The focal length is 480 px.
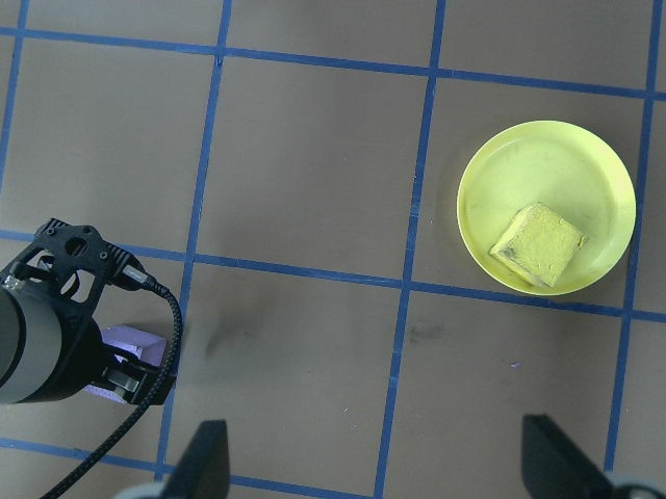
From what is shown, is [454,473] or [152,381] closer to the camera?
[152,381]

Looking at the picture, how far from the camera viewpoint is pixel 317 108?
53.5 centimetres

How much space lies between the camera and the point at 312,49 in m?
0.537

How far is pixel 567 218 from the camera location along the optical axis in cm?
51.6

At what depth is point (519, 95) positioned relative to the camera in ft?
1.718

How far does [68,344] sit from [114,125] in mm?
308

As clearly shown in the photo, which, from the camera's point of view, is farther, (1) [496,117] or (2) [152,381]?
(1) [496,117]

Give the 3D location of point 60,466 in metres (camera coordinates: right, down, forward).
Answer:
(-0.312, 0.246, 0.541)

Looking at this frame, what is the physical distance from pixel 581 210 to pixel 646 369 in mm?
183

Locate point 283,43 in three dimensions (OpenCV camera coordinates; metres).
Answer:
(-0.060, -0.231, 0.539)

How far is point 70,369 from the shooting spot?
0.335 m

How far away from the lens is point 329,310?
0.529 m

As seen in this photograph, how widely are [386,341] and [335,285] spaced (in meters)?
0.083

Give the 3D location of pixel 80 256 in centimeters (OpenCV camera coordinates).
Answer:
(-18.6, 0.5, 34.9)

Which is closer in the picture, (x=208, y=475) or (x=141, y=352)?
(x=208, y=475)

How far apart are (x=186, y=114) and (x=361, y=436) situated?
0.407 meters

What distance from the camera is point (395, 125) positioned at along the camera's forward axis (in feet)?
1.739

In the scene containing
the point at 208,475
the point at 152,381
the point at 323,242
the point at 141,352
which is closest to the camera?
the point at 208,475

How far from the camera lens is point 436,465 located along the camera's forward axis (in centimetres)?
51.9

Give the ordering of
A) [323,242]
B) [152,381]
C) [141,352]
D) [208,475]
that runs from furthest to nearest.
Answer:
[323,242] → [141,352] → [152,381] → [208,475]

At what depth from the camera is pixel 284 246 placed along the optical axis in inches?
20.99

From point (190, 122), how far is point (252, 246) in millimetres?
158

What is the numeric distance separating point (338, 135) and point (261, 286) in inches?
7.39
